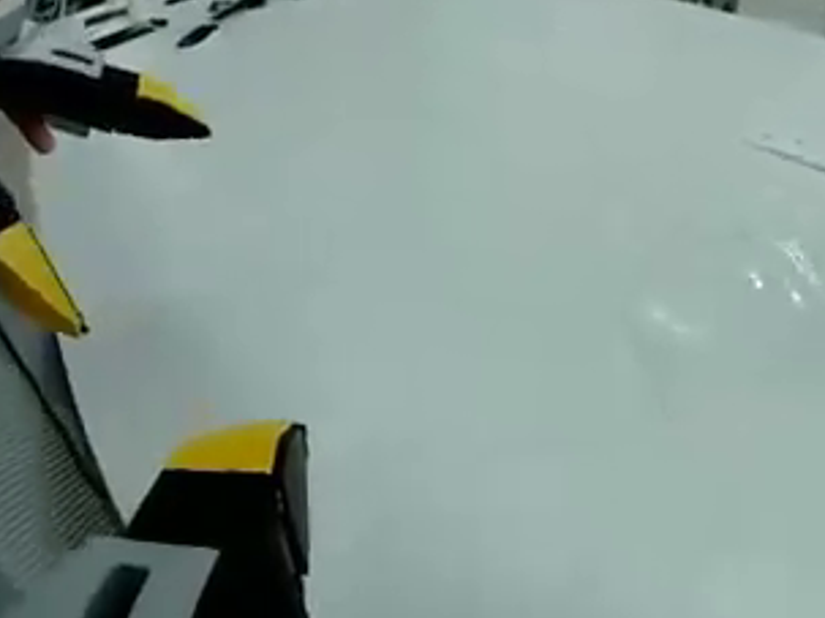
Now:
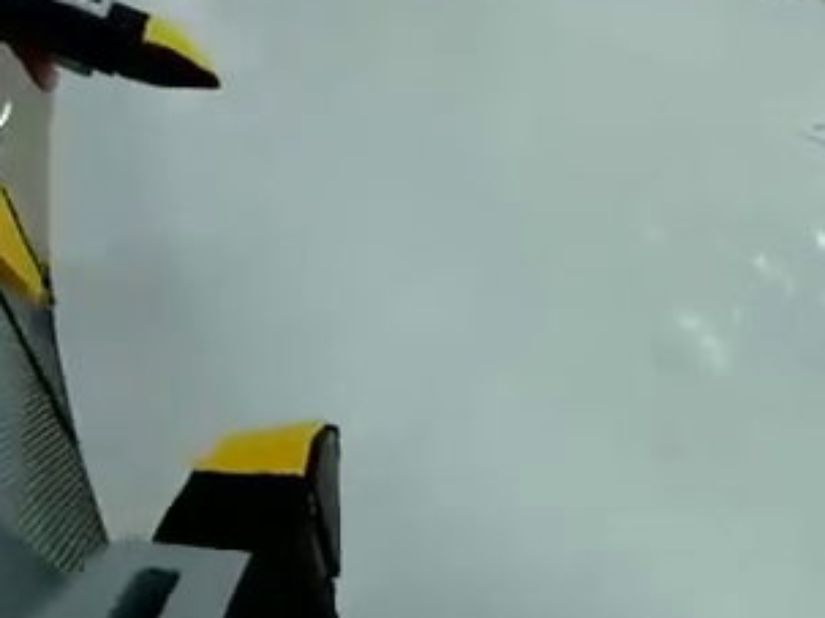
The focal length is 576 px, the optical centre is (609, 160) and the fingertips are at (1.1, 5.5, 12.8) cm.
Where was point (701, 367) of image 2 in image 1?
[682, 366]
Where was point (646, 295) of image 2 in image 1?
[621, 306]
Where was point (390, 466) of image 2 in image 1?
[380, 478]
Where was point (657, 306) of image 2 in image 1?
[633, 315]
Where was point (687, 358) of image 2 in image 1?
[667, 359]
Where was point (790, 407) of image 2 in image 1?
[774, 395]
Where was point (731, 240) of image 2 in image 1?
[695, 250]
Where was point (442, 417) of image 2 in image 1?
[435, 426]
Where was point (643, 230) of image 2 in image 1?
[611, 247]
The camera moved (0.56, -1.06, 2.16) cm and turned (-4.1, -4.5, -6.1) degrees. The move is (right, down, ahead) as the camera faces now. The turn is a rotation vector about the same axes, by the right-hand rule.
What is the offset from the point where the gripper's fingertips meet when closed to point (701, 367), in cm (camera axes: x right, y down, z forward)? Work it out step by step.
Match in image 1: (682, 366)
Lens distortion: small
Corrected for the turn = (682, 366) rotated by (4.1, 4.5, 6.1) degrees = (706, 332)
Shift in y = 332 − 367 = -35 px
Pixels from centre = 332 − 160 = 172 px
Depth = (focal length × move down − pixels from centre × move ahead) ÷ shift = (576 × (-1.06) − 172 × 2.16) ÷ (-35) = (-610.56 − 371.52) ÷ (-35) = -982.08 ÷ (-35) = 28.1 cm
Right of the camera ≈ 4.7 cm
Down from the camera ≈ 10.7 cm
From the fingertips = (right, down, depth) − fingertips = (4.7, 10.7, 28.1) − (1.1, 5.5, 12.8) = (3.6, 5.2, 15.3) cm
Would closing now pinch that exact spot? no
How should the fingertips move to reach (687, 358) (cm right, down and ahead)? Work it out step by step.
Match in image 1: (667, 359)
Lens distortion: small
Corrected for the turn = (667, 359) rotated by (4.1, 4.5, 6.1) degrees = (692, 323)
Shift in y = 323 − 358 = -35 px
Pixels from centre = 323 − 160 = 163 px
Depth = (focal length × move down − pixels from centre × move ahead) ÷ shift = (576 × (-1.06) − 163 × 2.16) ÷ (-35) = (-610.56 − 352.08) ÷ (-35) = -962.64 ÷ (-35) = 27.5 cm
Right of the camera ≈ 3.9 cm
Down from the camera ≈ 9.9 cm
From the fingertips = (right, down, depth) − fingertips = (3.9, 9.9, 27.5) − (1.1, 5.5, 12.8) = (2.8, 4.4, 14.7) cm
Would closing now pinch that exact spot? no
